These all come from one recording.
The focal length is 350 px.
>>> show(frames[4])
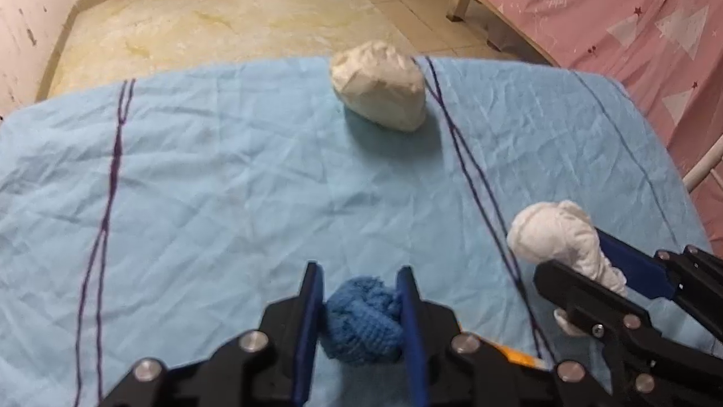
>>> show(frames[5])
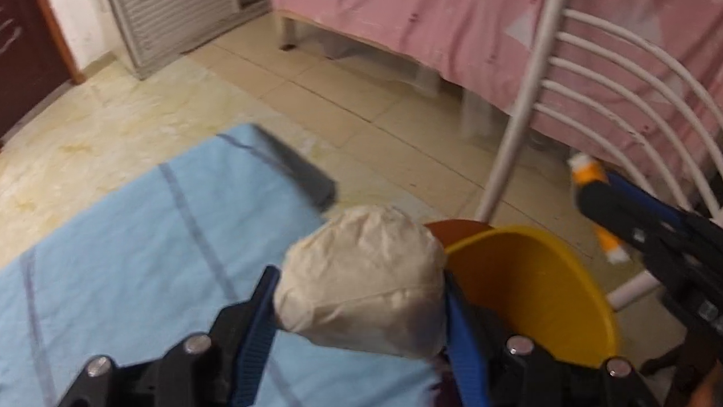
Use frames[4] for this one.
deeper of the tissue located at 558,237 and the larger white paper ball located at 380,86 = The larger white paper ball
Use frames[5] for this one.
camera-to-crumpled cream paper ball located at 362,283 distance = 106 mm
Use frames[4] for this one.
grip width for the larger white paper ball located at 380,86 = 57 mm
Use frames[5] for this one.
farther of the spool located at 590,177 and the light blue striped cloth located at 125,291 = The light blue striped cloth
